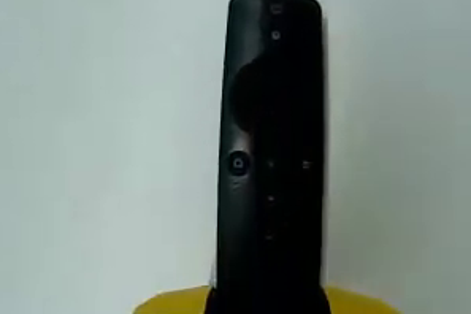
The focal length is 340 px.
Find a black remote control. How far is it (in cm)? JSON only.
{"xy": [268, 294], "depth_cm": 9.9}
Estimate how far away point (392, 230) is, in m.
0.124
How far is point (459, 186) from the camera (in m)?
0.126
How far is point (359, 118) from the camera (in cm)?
13.0
